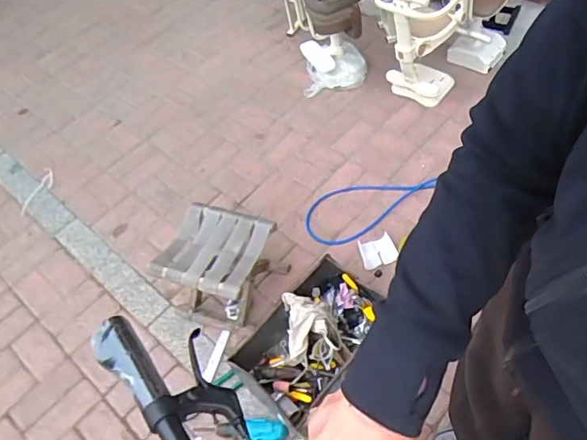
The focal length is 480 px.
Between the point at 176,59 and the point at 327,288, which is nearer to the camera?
the point at 327,288

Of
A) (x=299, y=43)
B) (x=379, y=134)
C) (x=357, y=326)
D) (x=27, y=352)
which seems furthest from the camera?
(x=299, y=43)

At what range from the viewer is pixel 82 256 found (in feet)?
5.845

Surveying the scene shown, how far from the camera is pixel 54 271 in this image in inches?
69.48

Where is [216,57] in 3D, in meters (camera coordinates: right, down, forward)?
(-0.335, -0.748, 2.270)

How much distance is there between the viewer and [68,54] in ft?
7.549

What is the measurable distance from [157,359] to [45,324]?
40.9 centimetres

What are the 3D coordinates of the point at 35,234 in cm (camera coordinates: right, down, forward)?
(-84.9, 4.1, 184.9)

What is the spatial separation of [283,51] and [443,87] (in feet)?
2.470

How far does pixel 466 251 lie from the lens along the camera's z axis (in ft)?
1.151

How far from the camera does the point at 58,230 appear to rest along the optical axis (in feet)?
6.083

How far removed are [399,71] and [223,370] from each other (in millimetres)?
1263

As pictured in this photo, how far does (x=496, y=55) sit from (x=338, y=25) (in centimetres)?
66.1

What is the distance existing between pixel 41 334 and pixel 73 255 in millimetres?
262

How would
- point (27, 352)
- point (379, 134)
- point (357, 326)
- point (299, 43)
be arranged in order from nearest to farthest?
point (357, 326) < point (27, 352) < point (379, 134) < point (299, 43)

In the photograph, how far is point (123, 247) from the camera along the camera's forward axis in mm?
1781

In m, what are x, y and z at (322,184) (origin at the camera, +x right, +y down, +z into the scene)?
(0.116, -0.131, 1.780)

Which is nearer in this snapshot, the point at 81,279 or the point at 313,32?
the point at 81,279

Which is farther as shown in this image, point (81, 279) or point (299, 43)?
point (299, 43)

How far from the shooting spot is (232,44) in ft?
7.314

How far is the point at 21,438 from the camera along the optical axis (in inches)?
57.54

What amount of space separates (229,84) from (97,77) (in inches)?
22.47

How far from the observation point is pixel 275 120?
79.31 inches
